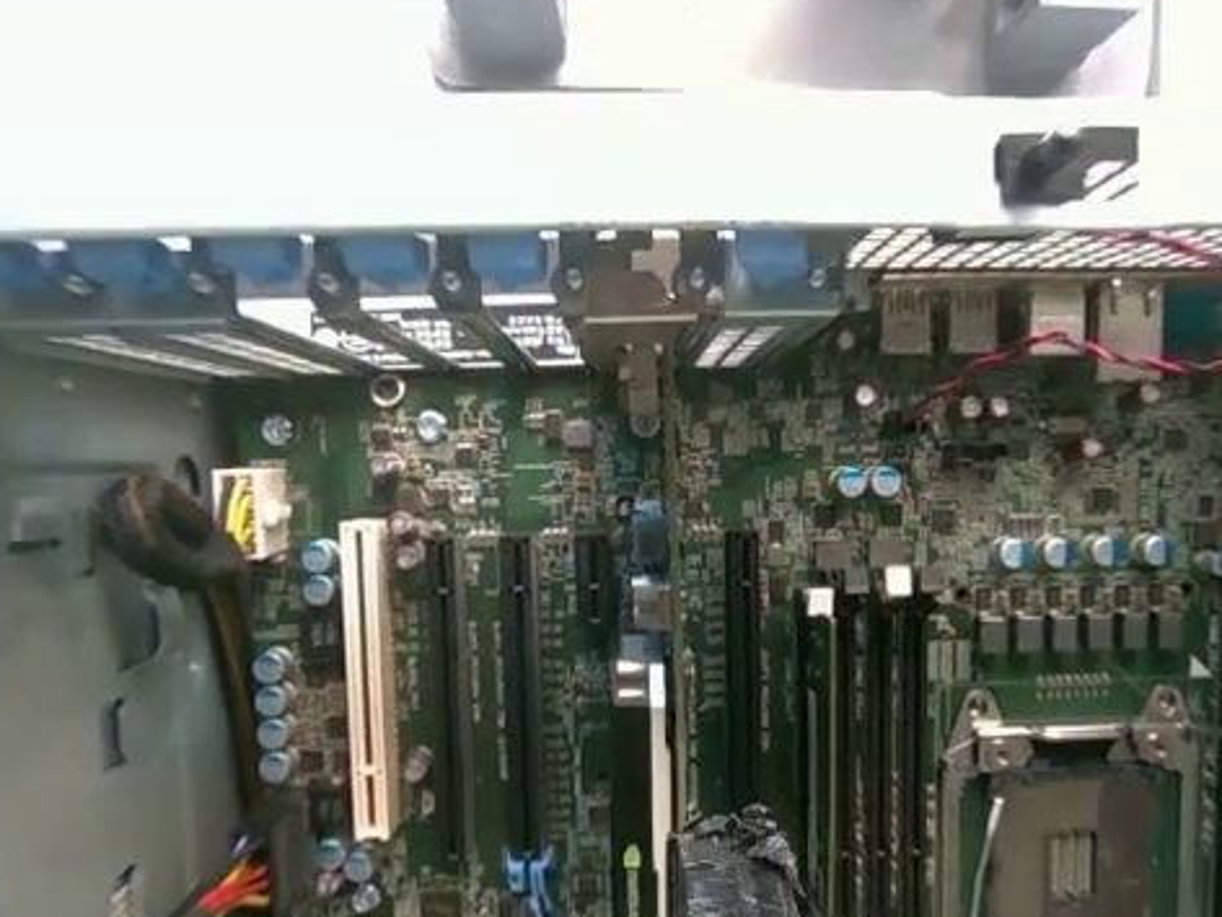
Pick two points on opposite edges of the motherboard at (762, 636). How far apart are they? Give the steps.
Physical size ≈ 27.4 cm
Edge pixels: (255, 625), (1220, 646)
Size in the image = √((1220 - 255)² + (646 - 625)²) = 965 px
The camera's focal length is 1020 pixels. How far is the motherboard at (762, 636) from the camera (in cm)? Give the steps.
Distance from the camera = focal length · physical size / size in the image = 1020 · 27.4 / 965 = 29.0 cm
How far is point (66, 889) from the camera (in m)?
0.203
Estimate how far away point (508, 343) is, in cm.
22.2
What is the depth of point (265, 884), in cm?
26.1
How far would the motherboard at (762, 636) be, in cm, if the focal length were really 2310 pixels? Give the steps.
Distance from the camera = focal length · physical size / size in the image = 2310 · 27.4 / 965 = 65.6 cm
